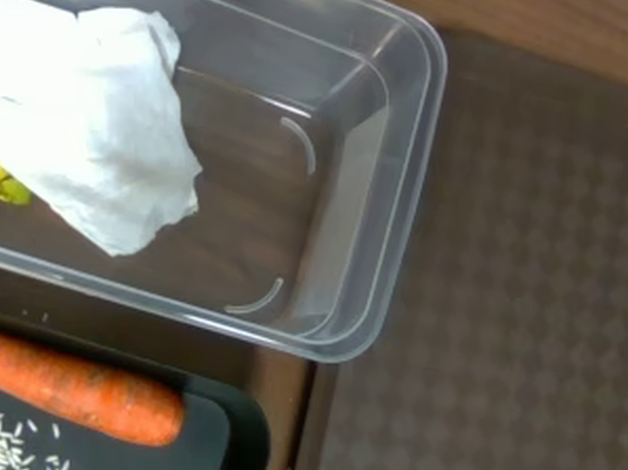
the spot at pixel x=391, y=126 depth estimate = 0.274 m.
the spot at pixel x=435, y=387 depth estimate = 0.341 m.
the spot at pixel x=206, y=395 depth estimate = 0.303 m.
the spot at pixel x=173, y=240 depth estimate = 0.318 m.
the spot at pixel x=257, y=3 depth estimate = 0.271 m.
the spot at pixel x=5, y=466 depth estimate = 0.279 m.
